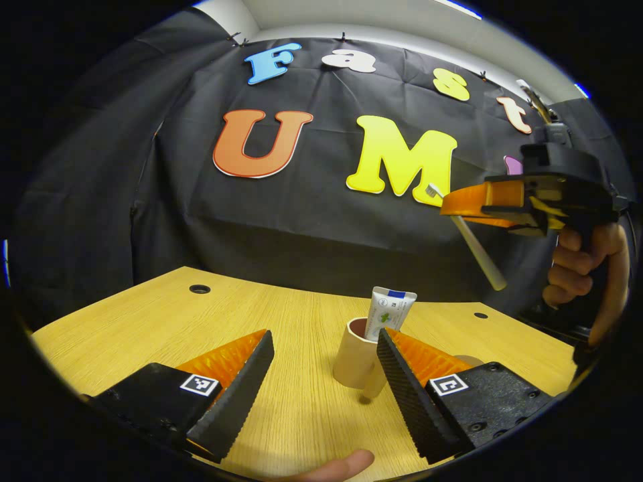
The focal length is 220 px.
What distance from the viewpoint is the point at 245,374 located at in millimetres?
83

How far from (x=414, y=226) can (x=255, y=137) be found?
1.863 ft

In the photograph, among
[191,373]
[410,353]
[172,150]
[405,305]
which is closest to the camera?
[191,373]

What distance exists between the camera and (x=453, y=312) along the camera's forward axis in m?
0.53

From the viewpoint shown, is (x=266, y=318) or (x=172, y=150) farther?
(x=172, y=150)

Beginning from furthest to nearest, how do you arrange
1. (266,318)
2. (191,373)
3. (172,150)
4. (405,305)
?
(172,150), (266,318), (405,305), (191,373)

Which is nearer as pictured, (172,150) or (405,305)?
(405,305)

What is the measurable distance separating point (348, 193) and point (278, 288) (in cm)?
35.7

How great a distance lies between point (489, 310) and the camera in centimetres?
56.0

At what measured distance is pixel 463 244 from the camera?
593 millimetres

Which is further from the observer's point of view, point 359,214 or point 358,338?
point 359,214

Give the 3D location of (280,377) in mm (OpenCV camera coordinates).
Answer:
(-53, 194, 214)

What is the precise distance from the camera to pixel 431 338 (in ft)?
1.20

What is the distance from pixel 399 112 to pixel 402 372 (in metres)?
0.78

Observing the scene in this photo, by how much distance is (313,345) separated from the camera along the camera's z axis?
1.032ft

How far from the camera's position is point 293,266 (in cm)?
58.6

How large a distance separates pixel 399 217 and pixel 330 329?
39.3 centimetres

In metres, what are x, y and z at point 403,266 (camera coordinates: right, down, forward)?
(0.242, 0.086, 0.597)

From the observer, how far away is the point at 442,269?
0.61 metres

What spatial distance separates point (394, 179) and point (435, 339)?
1.594 ft

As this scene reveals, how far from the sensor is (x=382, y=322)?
0.684 ft

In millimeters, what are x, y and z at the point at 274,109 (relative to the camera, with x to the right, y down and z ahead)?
(-157, -489, 567)

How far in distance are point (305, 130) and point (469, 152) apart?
1.869 feet
